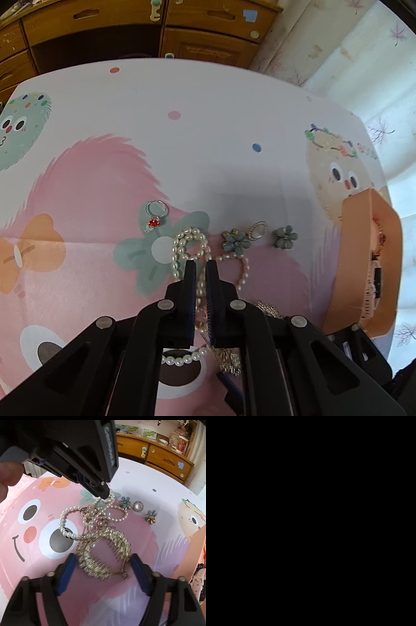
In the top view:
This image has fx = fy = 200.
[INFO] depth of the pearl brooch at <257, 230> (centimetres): 15.7
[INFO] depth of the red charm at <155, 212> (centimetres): 14.1
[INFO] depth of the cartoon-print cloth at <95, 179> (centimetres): 13.5
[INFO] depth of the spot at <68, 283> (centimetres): 10.9
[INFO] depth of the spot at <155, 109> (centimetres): 16.5
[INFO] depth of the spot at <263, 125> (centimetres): 19.2
